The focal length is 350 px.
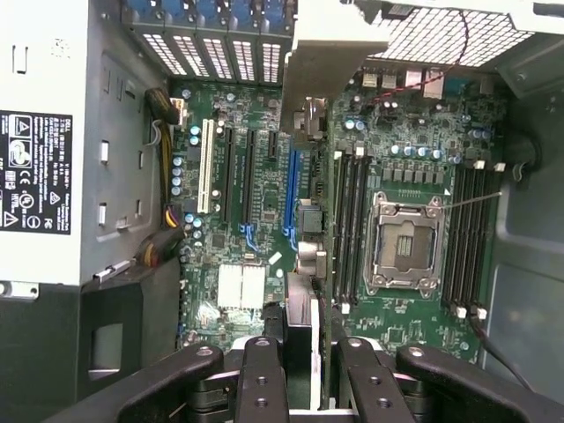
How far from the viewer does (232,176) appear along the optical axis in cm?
32.8

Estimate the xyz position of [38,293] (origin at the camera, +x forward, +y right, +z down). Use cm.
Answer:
(19.0, -13.4, 4.3)

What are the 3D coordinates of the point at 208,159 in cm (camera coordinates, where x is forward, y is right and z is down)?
(31.6, -6.6, -5.2)

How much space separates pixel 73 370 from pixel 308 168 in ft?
0.786

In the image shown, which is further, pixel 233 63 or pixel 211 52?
pixel 233 63

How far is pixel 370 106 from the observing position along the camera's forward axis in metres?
0.316

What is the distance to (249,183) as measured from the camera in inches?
12.90

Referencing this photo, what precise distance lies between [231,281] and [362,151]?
6.84 inches

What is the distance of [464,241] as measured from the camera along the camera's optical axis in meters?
0.341

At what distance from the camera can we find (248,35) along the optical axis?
0.732ft

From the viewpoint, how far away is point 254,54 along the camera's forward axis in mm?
252

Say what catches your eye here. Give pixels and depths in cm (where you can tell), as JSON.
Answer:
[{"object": "perforated slot covers", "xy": [211, 48], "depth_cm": 24.8}, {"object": "gpu", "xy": [303, 132]}, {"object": "empty CPU socket", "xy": [404, 244], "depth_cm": 34.1}]

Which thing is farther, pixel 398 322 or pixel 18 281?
pixel 398 322

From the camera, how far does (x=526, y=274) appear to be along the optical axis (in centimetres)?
30.3

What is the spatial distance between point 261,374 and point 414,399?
0.146 ft

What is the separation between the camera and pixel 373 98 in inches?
12.44

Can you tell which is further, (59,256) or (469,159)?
(469,159)

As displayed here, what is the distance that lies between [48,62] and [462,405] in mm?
234
